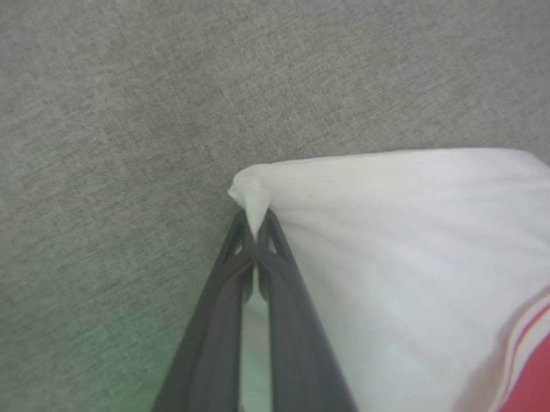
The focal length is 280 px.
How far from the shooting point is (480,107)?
99 millimetres

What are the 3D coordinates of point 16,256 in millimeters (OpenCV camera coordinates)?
(-75, 15, 78)

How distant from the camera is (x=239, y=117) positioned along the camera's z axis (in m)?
0.085

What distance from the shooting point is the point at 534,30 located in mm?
102

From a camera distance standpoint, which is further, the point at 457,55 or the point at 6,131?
the point at 457,55

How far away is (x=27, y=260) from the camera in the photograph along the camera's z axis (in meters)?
0.078

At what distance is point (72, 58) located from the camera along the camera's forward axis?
78mm

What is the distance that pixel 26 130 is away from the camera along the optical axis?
0.251 feet

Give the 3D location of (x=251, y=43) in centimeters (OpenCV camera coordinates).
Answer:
(-0.7, -5.1, 8.5)

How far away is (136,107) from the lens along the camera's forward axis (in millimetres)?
81

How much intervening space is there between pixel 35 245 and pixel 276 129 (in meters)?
0.080

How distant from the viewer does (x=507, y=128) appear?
10.2 centimetres

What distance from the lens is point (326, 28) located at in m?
0.089

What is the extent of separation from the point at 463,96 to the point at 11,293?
0.159 metres

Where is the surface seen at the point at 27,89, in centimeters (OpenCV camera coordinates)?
(-7.2, -3.4, 7.6)

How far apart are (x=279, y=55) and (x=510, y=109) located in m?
0.087

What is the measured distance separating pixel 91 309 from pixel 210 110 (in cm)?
7.0

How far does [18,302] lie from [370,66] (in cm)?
13.1

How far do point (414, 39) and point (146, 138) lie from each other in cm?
9.4
